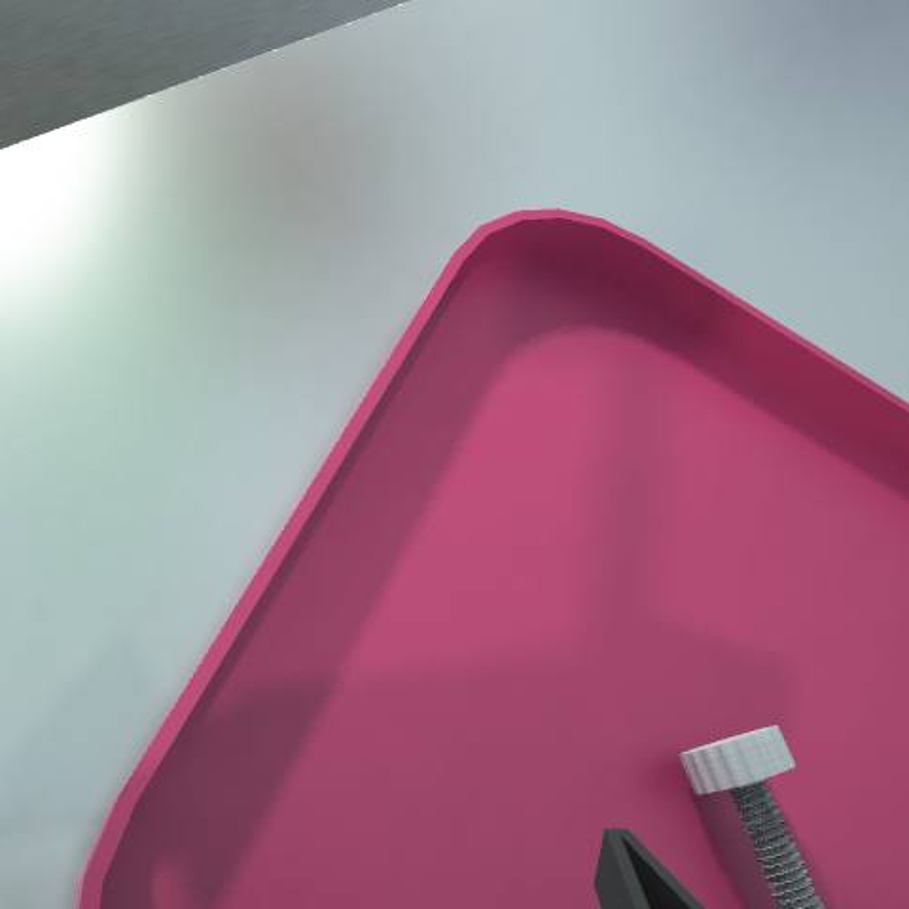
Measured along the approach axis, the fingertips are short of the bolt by 0.066 m.
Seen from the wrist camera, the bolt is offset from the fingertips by 0.114 m to the right.
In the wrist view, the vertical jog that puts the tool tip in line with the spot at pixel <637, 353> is 0.009 m up.
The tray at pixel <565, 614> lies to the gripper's right.
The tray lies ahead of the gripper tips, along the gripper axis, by 0.107 m.
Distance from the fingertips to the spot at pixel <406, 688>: 0.098 m.
